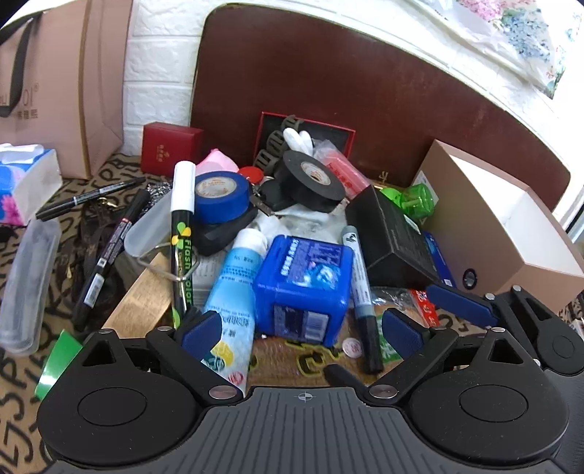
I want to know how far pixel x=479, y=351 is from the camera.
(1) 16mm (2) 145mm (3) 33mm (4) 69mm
4
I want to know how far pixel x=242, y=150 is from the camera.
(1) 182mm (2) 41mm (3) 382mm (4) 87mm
3
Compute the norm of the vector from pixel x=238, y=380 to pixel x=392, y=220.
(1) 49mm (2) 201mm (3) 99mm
2
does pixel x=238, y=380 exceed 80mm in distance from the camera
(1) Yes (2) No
1
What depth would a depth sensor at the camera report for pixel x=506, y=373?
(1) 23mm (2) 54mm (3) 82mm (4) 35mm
2
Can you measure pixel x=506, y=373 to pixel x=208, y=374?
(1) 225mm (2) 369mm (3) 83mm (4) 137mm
3
